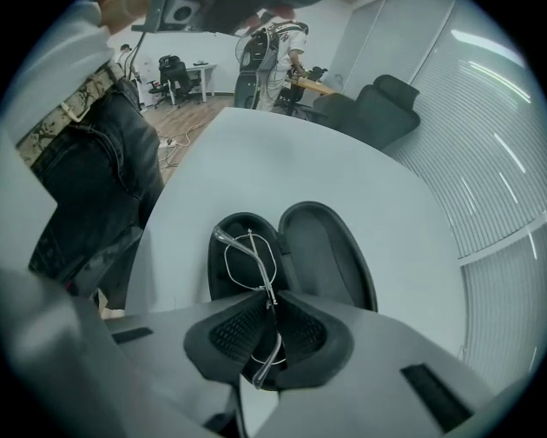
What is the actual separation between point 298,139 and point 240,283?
0.302m

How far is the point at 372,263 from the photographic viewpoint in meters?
0.160

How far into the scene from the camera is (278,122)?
298 millimetres

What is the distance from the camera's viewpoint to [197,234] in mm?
138

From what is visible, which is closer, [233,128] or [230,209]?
[230,209]

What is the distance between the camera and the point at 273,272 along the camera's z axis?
0.111 m

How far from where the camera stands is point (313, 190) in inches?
7.95

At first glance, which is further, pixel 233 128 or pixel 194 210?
pixel 233 128

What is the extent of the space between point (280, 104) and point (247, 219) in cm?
245.9

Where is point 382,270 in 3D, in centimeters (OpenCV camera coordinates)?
(16.7, 7.8, 15.8)

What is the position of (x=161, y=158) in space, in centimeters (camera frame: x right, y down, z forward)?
(-111.8, -61.3, 101.9)

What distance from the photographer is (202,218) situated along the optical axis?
14.7 cm

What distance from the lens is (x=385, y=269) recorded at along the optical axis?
0.523ft

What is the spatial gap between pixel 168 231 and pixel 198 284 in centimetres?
7.2

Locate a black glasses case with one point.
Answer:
(322, 250)

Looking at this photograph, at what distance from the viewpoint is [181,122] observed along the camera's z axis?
1326mm

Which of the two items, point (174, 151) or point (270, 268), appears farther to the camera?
point (174, 151)

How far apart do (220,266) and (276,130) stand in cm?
30.4
